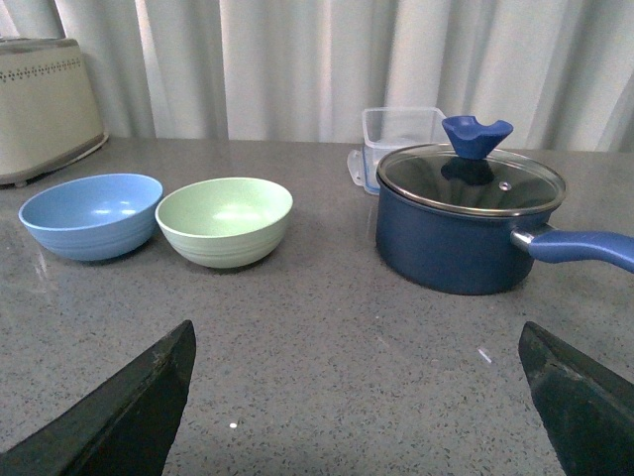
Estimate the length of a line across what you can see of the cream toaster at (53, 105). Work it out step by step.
Actual size ~ 20.9 cm
Edge pixels: (53, 39), (53, 170)
Size in the image = 170 - 39 = 131 px
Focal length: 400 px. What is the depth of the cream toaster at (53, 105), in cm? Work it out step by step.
Depth = focal length * actual size / size in the image = 400 * 20.9 / 131 = 63.8 cm
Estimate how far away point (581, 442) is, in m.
0.080
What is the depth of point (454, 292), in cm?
35.9
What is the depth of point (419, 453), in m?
0.232
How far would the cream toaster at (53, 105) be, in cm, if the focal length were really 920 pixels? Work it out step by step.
Depth = focal length * actual size / size in the image = 920 * 20.9 / 131 = 146.8 cm
